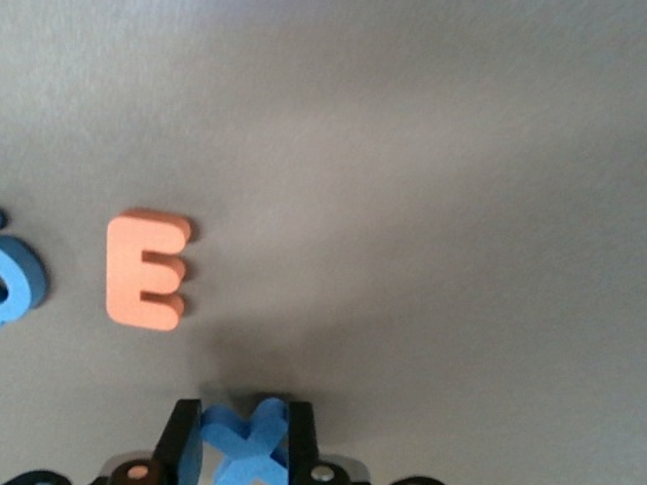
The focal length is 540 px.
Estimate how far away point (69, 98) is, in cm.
13.4
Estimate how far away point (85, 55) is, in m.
0.13
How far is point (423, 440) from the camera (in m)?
0.17
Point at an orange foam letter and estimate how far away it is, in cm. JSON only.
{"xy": [144, 239], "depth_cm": 13.9}
